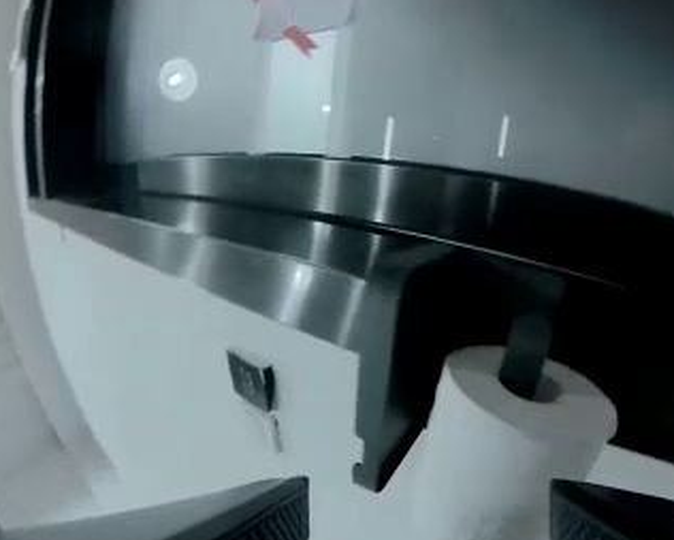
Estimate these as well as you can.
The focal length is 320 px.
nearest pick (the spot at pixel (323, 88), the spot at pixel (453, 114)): the spot at pixel (453, 114)
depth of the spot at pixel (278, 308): 35.1 cm
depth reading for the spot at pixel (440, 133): 42.1 cm
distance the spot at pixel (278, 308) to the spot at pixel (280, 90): 43.8 cm
